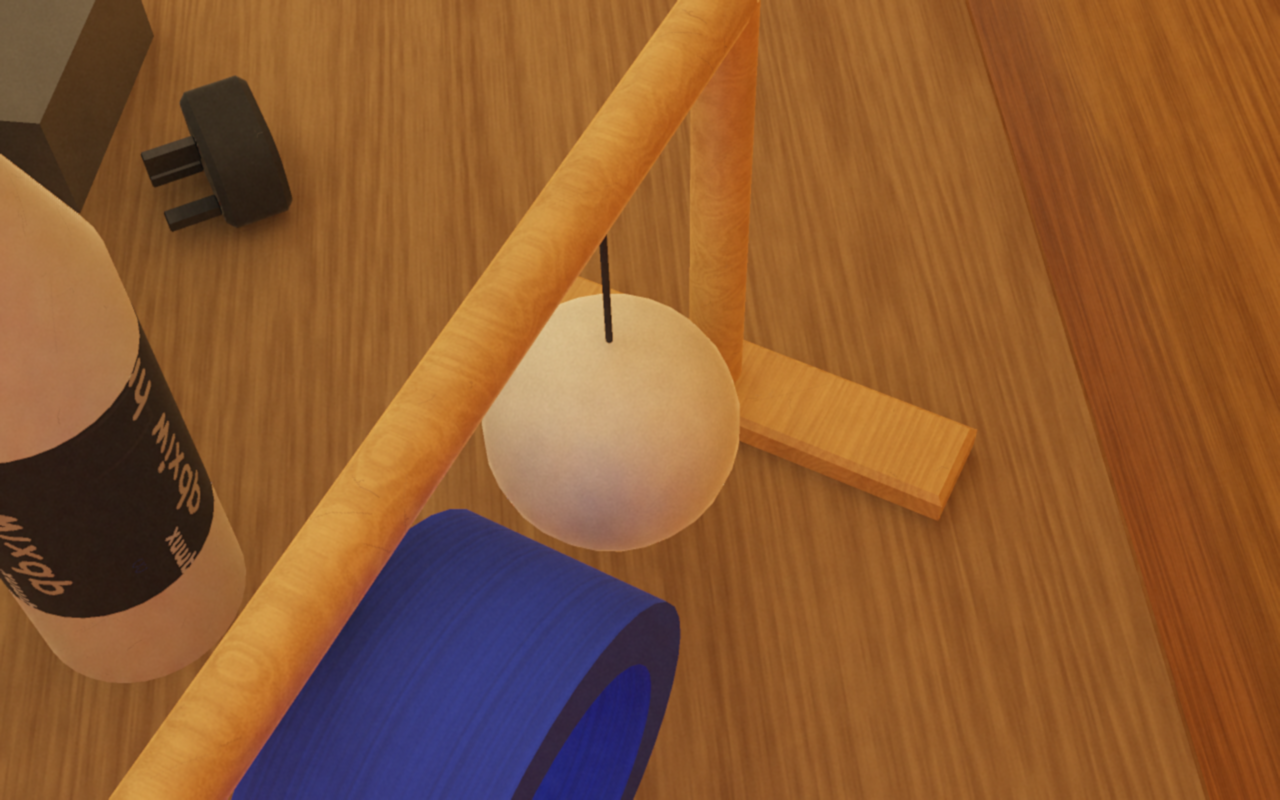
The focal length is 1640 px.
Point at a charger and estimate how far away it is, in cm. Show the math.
Location: (223, 157)
Opposite edges: (186, 91), (236, 227)
Span in pixels = sqrt((236 - 186)^2 + (227 - 91)^2) = 145 px
Actual span ≈ 4.8 cm
Distance from the camera = focal length * actual span / span in pixels = 1640 * 4.8 / 145 = 54.3 cm
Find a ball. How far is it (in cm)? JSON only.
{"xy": [615, 425], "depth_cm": 39.2}
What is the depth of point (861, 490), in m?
0.494
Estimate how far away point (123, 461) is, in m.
0.390
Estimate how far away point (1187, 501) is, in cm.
52.8
